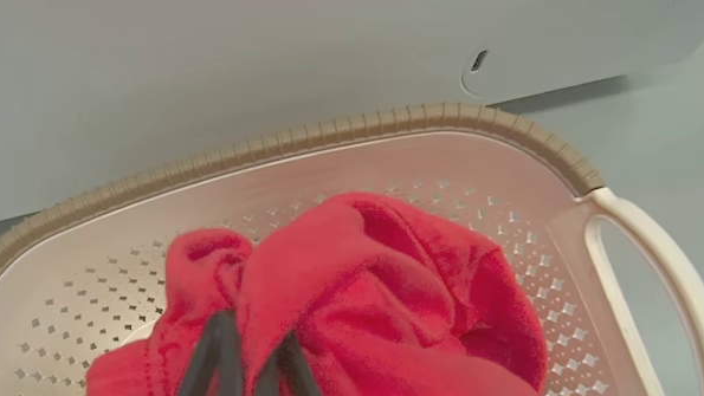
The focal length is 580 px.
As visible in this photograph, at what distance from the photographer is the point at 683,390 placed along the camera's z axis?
1.185 feet

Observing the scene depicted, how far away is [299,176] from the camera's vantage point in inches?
10.14

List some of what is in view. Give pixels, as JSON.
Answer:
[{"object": "basket", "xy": [311, 134]}, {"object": "red garment", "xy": [419, 319]}]

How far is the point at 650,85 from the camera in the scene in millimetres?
438

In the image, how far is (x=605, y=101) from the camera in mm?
424

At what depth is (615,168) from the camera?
0.408 m

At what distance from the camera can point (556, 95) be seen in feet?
1.364
